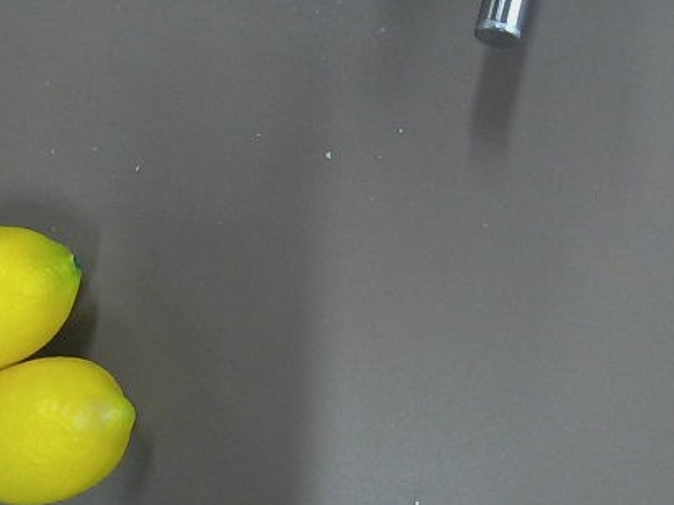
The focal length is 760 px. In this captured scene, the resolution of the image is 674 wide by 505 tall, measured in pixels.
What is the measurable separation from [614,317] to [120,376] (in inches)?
9.66

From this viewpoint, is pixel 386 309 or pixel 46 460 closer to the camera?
pixel 46 460

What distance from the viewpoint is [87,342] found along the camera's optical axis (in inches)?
15.26

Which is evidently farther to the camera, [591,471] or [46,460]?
[591,471]

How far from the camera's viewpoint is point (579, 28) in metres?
0.36

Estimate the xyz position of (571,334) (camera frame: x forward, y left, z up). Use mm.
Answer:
(361, -112, -39)

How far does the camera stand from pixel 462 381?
368 millimetres

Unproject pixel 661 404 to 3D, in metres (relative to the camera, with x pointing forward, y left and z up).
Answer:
(0.358, -0.153, -0.072)

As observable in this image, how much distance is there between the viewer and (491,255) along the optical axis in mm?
365

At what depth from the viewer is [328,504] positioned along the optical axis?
37.6cm

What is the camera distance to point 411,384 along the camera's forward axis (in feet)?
1.22

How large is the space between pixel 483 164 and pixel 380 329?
0.310 ft

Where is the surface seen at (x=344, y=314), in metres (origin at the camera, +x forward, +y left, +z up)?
(0.373, -0.004, -0.031)

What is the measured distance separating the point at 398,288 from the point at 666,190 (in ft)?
0.44

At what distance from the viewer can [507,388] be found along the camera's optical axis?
36.5 cm

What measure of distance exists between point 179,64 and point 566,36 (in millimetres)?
190

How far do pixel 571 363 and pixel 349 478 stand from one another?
12.2cm

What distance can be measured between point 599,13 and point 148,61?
0.726 ft

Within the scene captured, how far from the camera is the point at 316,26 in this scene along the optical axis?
372 mm

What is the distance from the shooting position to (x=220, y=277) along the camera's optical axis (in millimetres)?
379
